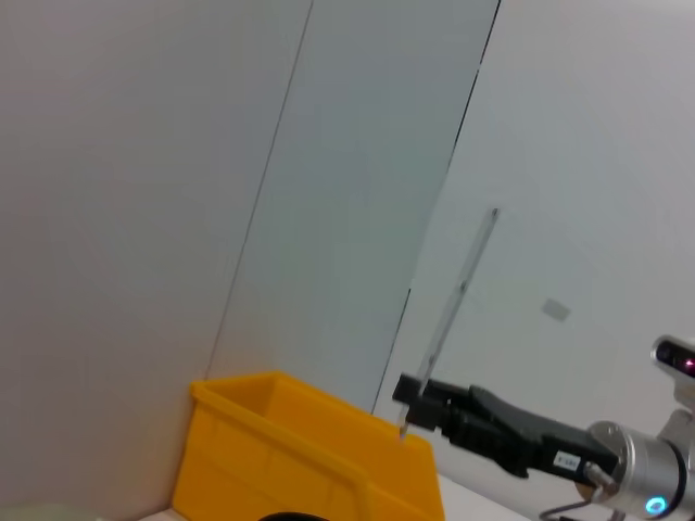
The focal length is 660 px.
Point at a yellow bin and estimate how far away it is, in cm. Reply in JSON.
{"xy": [274, 445], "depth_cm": 54.3}
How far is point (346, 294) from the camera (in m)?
0.786
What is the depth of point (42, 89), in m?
0.386
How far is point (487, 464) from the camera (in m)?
0.896
